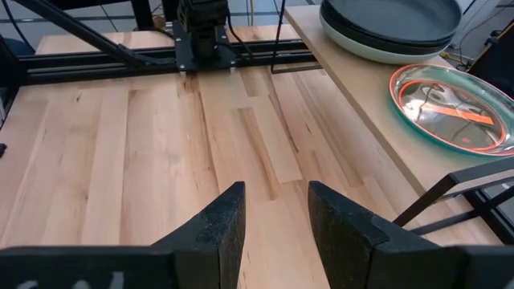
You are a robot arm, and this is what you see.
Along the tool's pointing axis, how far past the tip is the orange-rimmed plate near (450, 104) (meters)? Along the gripper's pointing direction, the orange-rimmed plate near (450, 104) lies ahead of the fingertips by 0.227 m.
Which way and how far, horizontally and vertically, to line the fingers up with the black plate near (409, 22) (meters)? Relative to where the gripper currently aims, the black plate near (409, 22) lies 0.217 m right and 0.093 m up.
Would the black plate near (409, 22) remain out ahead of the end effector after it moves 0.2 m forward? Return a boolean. true
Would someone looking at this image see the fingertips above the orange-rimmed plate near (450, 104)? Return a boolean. False.
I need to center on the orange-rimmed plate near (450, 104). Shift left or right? The orange-rimmed plate near (450, 104) lies to the gripper's right.
